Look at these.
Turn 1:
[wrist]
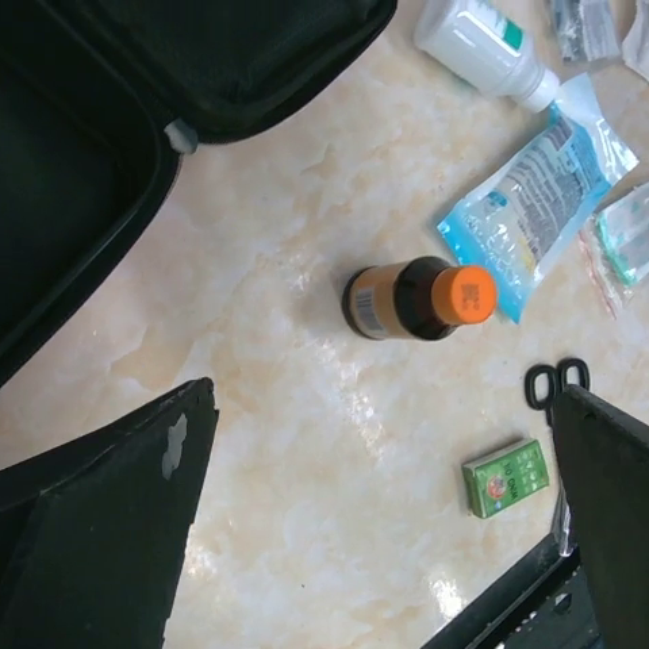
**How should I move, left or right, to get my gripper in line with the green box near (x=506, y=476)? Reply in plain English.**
With the gripper as reference, the green box near (x=506, y=476) sits to the right.

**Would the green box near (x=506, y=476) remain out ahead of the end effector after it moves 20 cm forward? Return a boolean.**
false

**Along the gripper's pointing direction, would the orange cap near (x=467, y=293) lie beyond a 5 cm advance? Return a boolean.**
true

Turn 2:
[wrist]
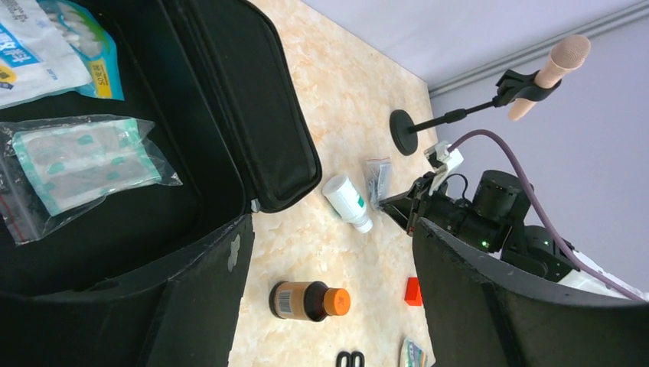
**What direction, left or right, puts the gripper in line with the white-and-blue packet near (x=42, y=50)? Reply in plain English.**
With the gripper as reference, the white-and-blue packet near (x=42, y=50) sits to the left.

